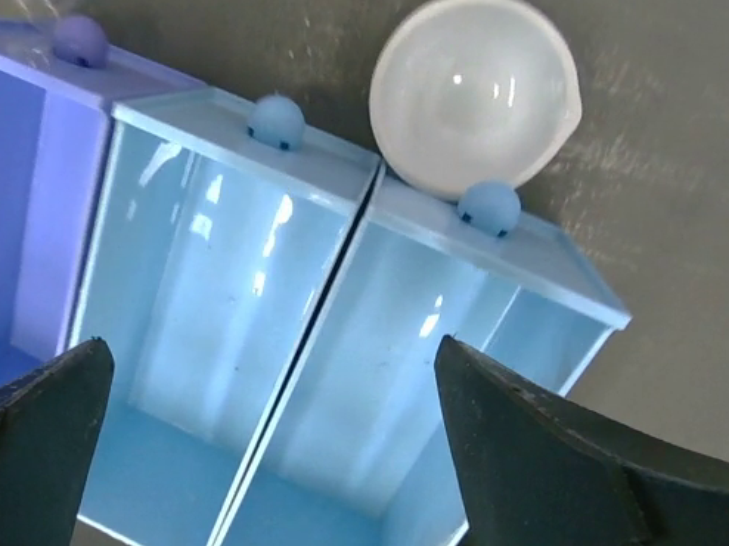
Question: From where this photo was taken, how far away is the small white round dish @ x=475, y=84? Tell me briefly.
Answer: Roughly 0.192 meters from the viewpoint.

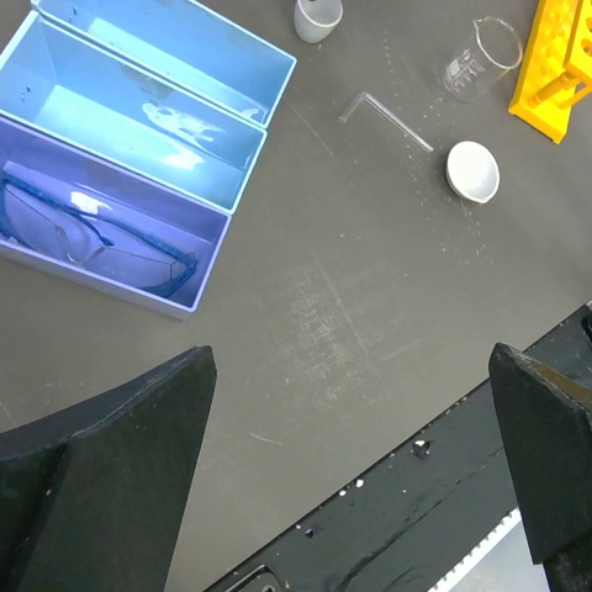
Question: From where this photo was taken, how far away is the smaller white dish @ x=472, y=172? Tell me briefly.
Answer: Roughly 0.506 meters from the viewpoint.

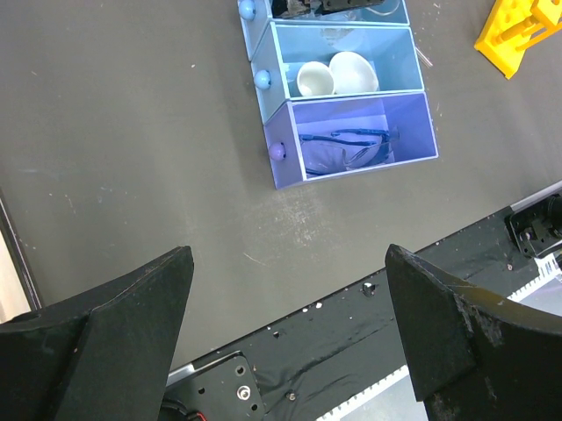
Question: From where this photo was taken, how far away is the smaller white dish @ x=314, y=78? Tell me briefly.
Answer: Roughly 0.372 meters from the viewpoint.

